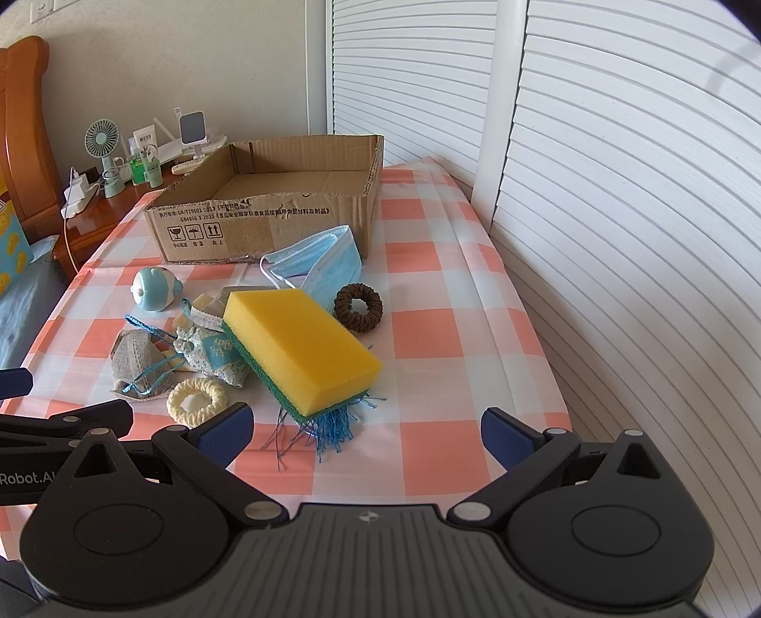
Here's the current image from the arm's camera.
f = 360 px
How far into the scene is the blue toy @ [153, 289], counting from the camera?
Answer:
Approx. 29.8 cm
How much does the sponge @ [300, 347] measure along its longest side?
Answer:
Approx. 10.7 cm
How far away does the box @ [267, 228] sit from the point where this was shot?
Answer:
Approx. 34.0 cm
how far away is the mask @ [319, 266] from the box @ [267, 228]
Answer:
Approx. 8.1 cm
